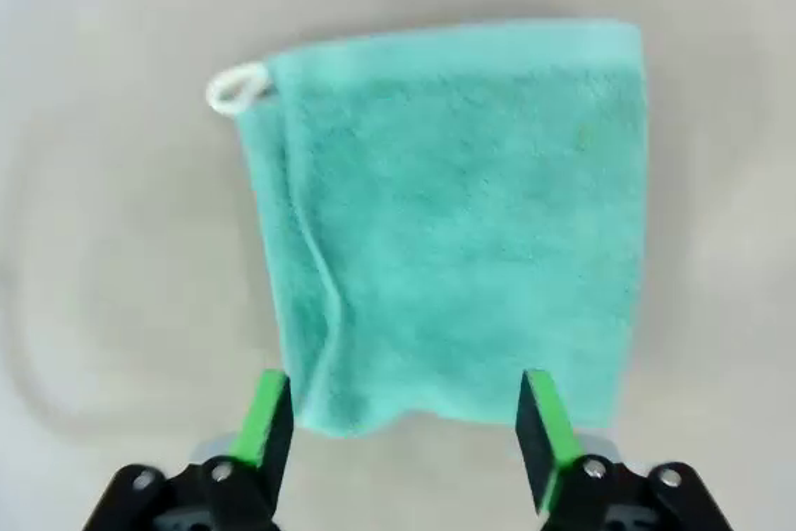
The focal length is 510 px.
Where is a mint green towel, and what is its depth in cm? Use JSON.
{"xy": [450, 175], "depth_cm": 20.7}
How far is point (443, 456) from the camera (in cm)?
27.8
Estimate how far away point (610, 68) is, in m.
0.186
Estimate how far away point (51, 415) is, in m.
0.295
